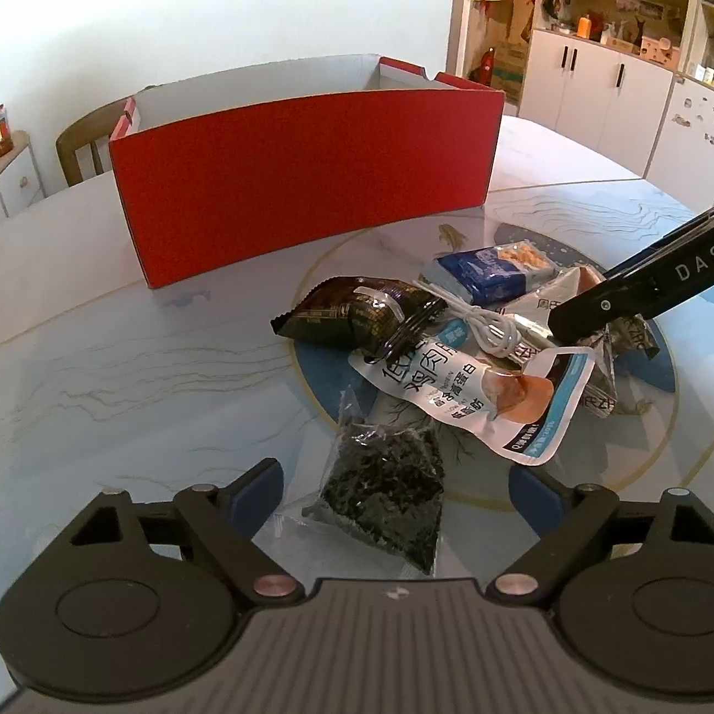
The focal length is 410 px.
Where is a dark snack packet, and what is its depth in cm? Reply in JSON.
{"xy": [380, 316], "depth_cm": 18.4}
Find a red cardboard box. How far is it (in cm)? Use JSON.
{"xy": [234, 165], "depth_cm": 20.9}
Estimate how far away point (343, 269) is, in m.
0.26
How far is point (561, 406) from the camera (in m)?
0.15
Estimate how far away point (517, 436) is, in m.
0.15
